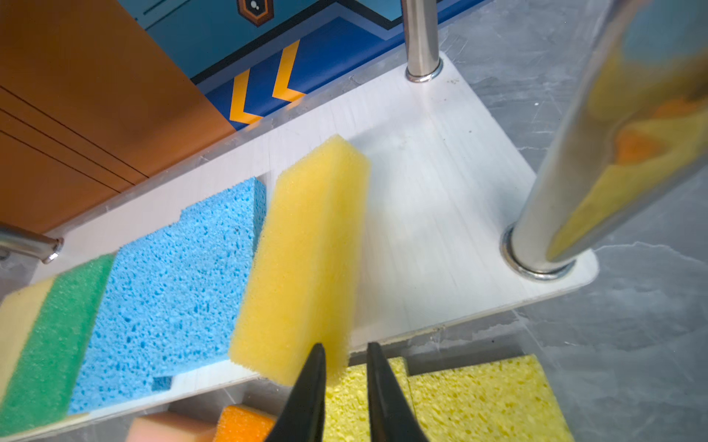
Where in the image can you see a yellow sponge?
(306, 249)

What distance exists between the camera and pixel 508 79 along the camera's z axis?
0.255 m

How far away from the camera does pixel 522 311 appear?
168 millimetres

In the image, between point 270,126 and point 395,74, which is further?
point 270,126

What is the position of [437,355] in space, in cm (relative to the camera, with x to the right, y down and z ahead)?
(6.4, 9.3, 17.4)

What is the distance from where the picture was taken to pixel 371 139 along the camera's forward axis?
0.197 meters

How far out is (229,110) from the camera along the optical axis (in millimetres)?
403

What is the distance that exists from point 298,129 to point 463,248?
0.575 feet

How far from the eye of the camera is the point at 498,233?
0.440ft

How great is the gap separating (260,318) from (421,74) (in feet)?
0.663

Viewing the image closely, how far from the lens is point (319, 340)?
9.9 cm

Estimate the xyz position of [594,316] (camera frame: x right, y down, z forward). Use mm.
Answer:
(156, 60, 155)

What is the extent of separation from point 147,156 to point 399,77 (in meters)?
0.453

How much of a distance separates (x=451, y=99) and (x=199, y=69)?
347 millimetres

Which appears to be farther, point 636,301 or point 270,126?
point 270,126

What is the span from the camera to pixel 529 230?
104mm

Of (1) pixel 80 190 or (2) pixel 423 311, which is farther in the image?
(1) pixel 80 190

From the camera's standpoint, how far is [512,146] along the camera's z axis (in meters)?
0.153
